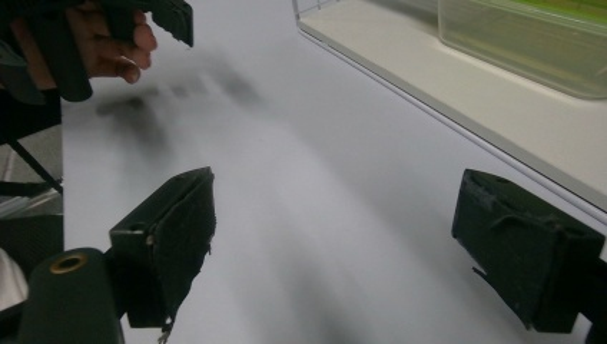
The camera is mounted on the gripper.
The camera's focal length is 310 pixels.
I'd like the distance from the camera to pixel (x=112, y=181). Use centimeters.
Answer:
22.9 cm
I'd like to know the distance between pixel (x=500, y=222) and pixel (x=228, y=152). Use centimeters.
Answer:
18.9 cm
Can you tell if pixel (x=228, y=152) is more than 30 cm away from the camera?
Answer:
nope
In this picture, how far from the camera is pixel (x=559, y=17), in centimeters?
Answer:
16.6 cm
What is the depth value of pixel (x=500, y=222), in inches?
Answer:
2.8 in
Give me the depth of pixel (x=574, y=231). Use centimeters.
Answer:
5.7 cm
